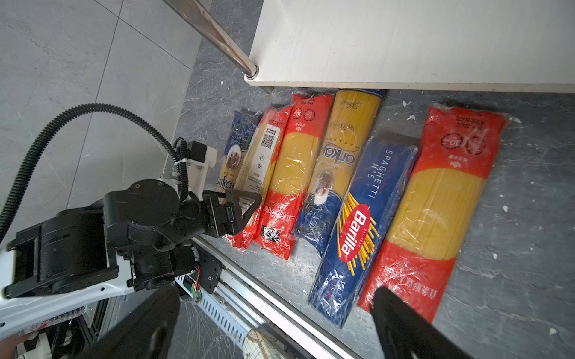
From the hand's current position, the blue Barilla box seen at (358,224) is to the right.
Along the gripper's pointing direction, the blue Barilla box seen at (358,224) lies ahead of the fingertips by 16.8 centimeters.
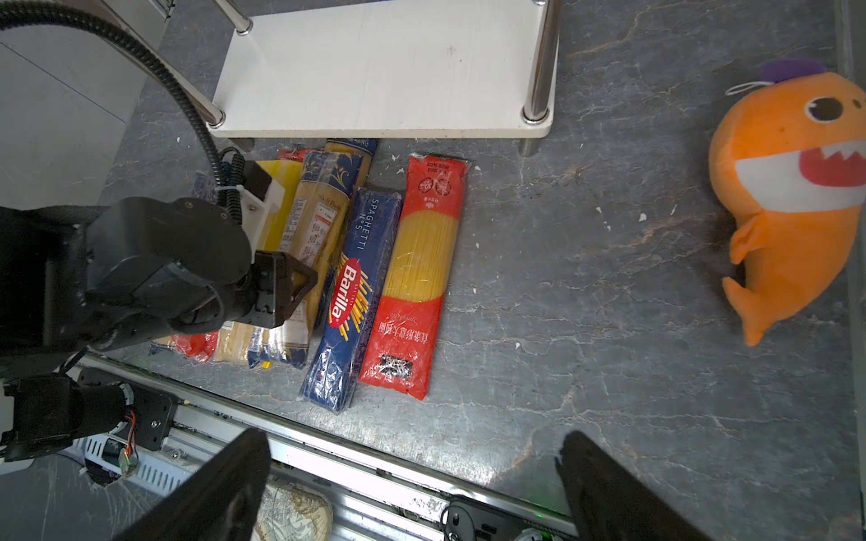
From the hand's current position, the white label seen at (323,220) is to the left.
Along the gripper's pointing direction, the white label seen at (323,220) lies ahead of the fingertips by 31.1 centimeters.
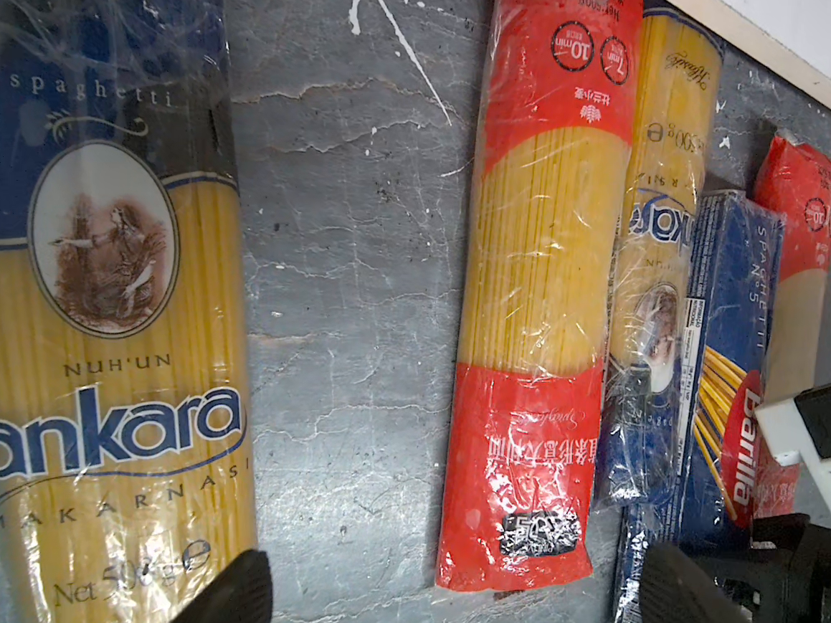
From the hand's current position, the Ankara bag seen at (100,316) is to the left.
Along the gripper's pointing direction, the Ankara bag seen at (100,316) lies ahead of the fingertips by 7.3 centimeters.
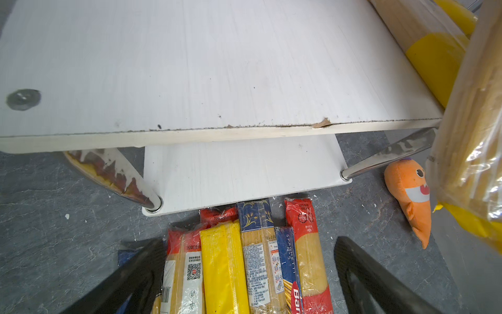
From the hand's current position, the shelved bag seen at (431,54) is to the right.
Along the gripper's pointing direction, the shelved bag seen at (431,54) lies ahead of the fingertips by 14.6 centimeters.
